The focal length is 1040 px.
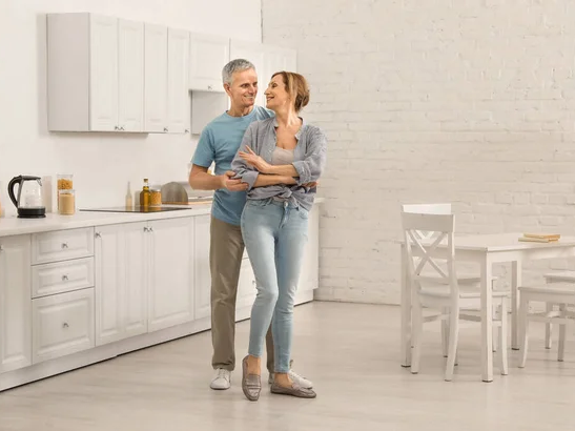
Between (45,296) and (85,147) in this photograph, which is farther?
(85,147)

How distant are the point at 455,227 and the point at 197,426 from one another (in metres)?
3.79

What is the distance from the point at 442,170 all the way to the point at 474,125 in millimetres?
422

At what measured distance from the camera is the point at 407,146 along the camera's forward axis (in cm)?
806

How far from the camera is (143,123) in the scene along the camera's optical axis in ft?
21.9

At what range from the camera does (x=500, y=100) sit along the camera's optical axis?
7.70 m

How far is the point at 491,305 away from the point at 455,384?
449 mm

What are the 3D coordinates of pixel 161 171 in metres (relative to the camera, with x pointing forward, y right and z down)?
(7.37, -0.89, -0.31)

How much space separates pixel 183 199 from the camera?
7.17 metres

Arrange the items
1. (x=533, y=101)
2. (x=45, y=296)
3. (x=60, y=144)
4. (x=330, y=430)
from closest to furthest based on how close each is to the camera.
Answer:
(x=330, y=430), (x=45, y=296), (x=60, y=144), (x=533, y=101)

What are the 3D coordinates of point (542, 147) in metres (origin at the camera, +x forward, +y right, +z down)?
(7.57, 1.85, -0.49)

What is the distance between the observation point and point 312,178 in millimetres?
4793

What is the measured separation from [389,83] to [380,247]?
1.29 meters

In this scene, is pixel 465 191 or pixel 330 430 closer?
pixel 330 430

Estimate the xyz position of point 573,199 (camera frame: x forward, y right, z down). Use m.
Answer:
(7.50, 2.05, -0.12)

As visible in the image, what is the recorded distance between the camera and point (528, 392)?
5.17m

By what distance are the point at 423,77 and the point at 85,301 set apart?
136 inches

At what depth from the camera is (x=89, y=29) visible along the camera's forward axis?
6.13 m

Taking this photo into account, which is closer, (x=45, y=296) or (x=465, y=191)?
(x=45, y=296)

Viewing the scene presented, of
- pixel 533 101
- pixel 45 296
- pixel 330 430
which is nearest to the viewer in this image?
pixel 330 430

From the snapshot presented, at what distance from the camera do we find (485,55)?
7.74m

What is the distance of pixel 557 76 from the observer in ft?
24.6

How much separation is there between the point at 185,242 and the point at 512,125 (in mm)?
2662
